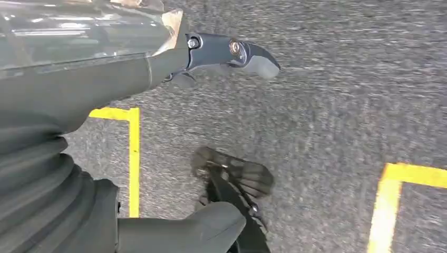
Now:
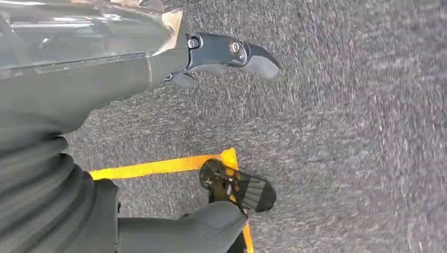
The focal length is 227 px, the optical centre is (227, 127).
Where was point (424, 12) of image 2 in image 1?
out of view
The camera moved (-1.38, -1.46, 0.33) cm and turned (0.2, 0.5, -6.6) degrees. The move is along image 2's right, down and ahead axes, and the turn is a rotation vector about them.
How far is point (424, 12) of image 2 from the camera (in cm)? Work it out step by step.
In image 1: out of view, so can't triangulate
Depth by eye ≈ 34.2 cm
